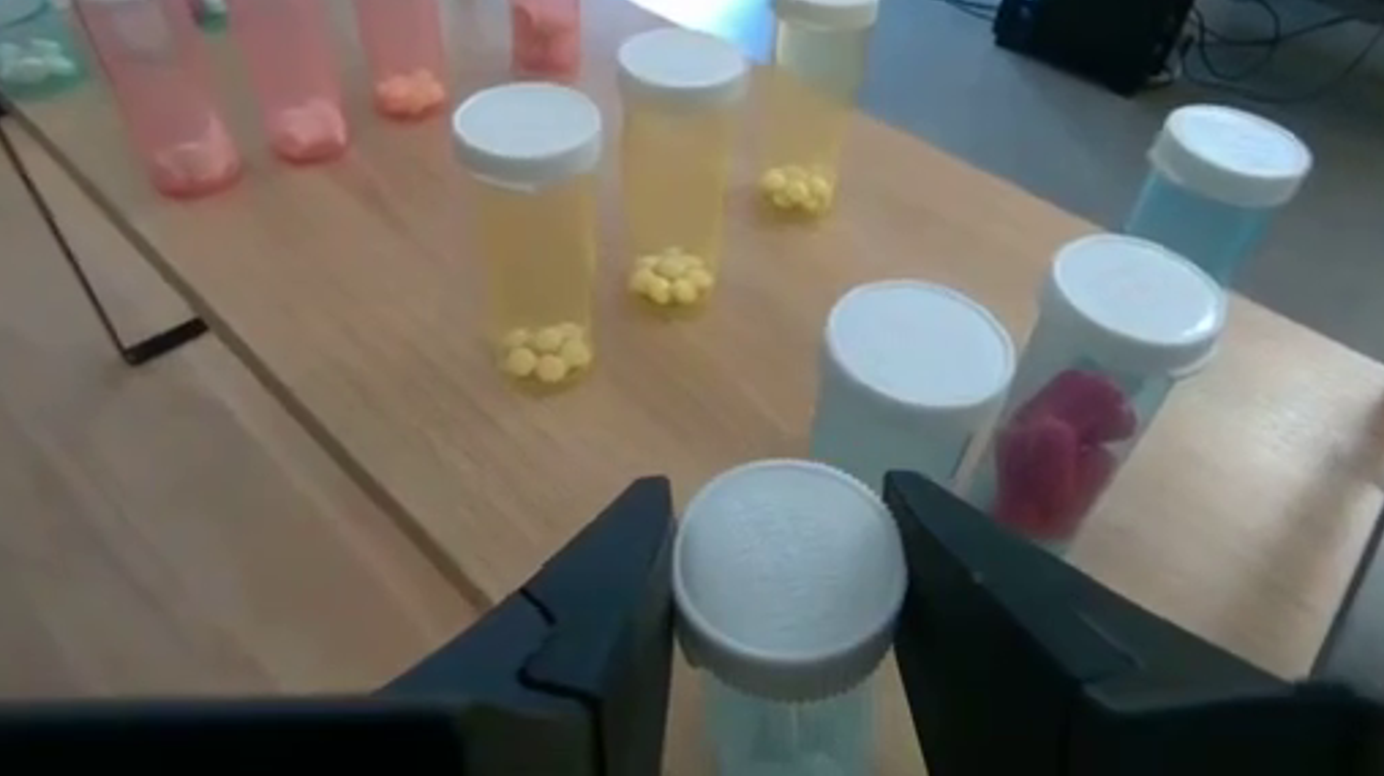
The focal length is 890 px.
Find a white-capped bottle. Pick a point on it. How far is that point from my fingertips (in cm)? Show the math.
Where the fingertips would meet: pixel (785, 510), depth ≈ 10.9 cm
White-capped bottle: pixel (785, 603), depth ≈ 9.0 cm
Ahead = object depth - fingertip depth = 9.0 - 10.9 = -1.9 cm
Right of the fingertips ≈ -0.2 cm
Down from the fingertips ≈ 0.6 cm
Straight-line distance = √(ahead² + right² + down²) = √((-1.9)² + (-0.2)² + 0.6²) = 2.0 cm
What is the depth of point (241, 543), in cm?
32.7
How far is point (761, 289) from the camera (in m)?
0.225
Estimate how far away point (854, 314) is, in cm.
12.4
